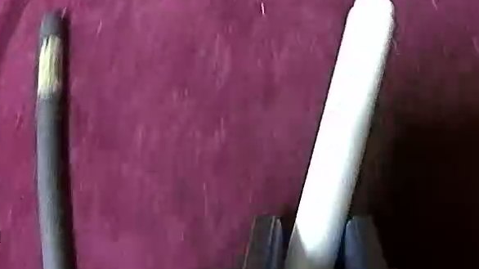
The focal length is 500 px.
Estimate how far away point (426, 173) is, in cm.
13.2
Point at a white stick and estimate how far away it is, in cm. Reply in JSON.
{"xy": [316, 257], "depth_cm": 11.2}
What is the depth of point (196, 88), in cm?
16.8
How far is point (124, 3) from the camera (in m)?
0.199
